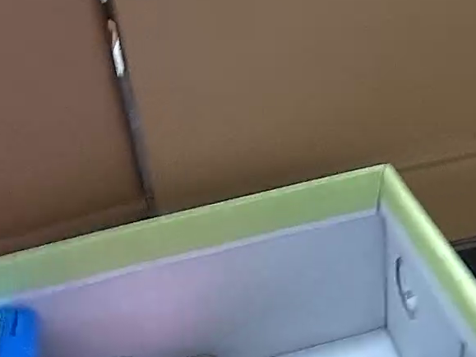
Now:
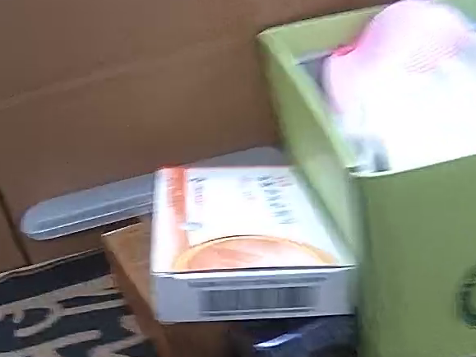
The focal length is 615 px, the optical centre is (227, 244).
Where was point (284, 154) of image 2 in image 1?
out of view
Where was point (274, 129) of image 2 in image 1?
out of view
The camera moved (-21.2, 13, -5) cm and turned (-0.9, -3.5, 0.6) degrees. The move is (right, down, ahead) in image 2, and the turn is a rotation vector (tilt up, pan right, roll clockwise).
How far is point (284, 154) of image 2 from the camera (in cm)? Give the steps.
Same point in image 1: out of view, so can't triangulate
Estimated depth ≈ 32.5 cm
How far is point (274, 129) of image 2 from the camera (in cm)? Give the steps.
Same point in image 1: out of view, so can't triangulate
Estimated depth ≈ 33.3 cm
